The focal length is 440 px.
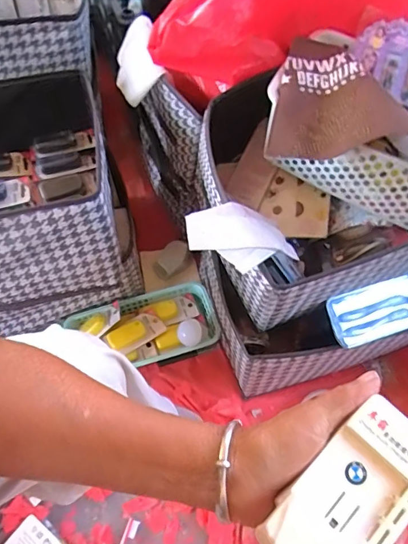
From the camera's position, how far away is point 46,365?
0.894ft

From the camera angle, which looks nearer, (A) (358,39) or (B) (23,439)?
(B) (23,439)

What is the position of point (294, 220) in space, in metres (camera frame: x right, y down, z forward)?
(0.127, -0.067, 0.638)

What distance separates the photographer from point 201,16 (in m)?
0.528

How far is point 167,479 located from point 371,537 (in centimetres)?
11.9

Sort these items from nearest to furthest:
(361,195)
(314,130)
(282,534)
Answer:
1. (282,534)
2. (314,130)
3. (361,195)

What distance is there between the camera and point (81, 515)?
2.140ft

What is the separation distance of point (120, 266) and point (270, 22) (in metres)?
0.368

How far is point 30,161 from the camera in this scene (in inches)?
29.23

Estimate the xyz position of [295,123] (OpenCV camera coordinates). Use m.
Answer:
(0.104, -0.165, 0.528)

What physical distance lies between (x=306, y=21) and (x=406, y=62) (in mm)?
149

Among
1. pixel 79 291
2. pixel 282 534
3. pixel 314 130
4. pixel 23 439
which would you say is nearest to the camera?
pixel 282 534

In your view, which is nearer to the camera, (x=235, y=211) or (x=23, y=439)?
(x=23, y=439)

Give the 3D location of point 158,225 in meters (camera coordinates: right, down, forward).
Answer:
(-0.096, -0.088, 0.917)

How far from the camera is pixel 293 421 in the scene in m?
0.251

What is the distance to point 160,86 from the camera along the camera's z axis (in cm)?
71.2

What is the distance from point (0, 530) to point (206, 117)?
0.682 meters

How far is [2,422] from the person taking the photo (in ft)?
0.809

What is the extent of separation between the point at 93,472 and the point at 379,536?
0.549 ft

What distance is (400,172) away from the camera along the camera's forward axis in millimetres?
535

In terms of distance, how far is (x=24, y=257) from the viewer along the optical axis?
579mm

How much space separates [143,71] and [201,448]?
2.003 feet
